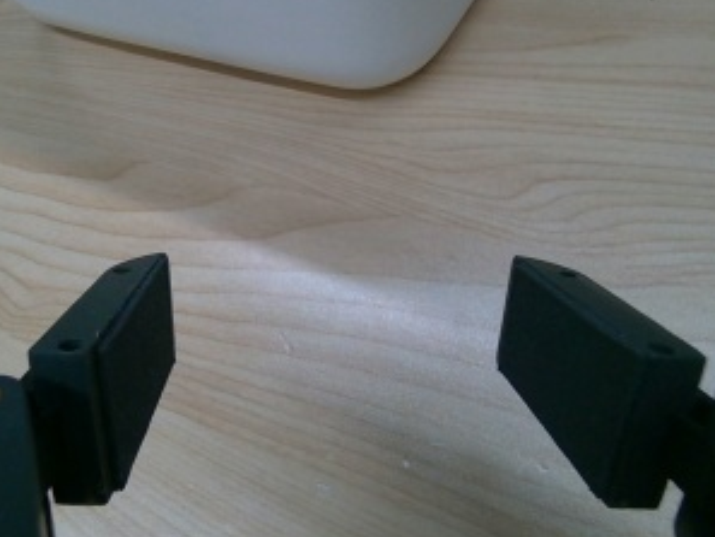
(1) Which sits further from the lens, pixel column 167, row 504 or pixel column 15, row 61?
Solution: Pixel column 15, row 61, I'd say.
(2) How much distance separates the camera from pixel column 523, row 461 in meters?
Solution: 0.133 meters, roughly.
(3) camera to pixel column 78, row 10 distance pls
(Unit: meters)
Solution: Looks like 0.233 meters.
